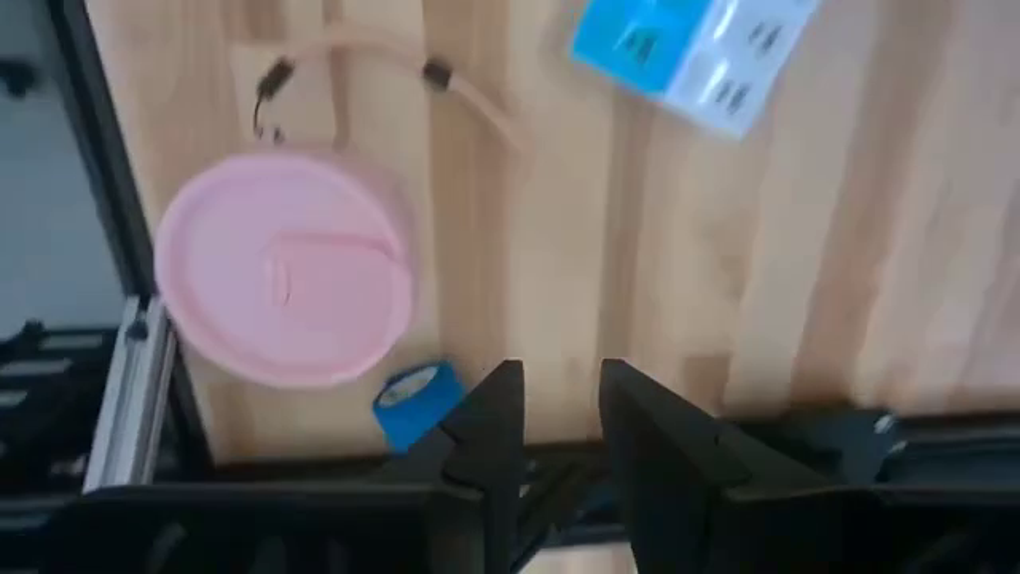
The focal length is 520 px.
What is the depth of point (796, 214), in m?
0.29
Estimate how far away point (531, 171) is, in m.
0.27
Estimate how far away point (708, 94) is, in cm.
22.9
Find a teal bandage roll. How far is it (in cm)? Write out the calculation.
Pixel: (419, 397)
Edges: (383, 428), (452, 368)
Apparent span = √((452 - 383)² + (428 - 368)²) = 91 px
True span ≈ 4.9 cm
Distance = focal length · true span / apparent span = 520 · 4.9 / 91 = 28.0 cm
